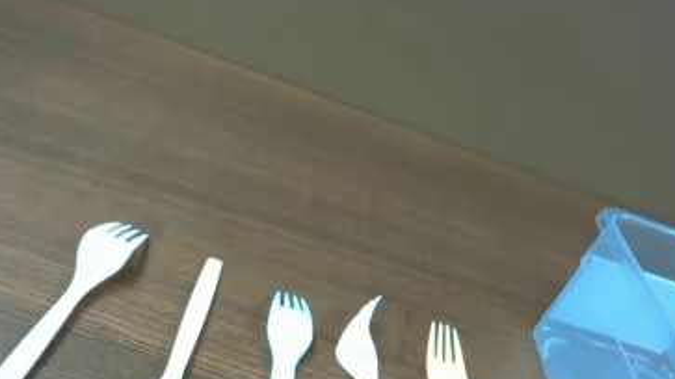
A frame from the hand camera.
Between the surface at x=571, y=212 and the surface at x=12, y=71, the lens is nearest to the surface at x=12, y=71.
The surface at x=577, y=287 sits 39 centimetres from the camera.
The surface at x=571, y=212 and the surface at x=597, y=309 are 26 centimetres apart.
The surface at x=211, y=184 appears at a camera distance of 43 centimetres.
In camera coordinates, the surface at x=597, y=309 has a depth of 36 centimetres.
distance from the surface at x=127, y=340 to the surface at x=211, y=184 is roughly 16 centimetres
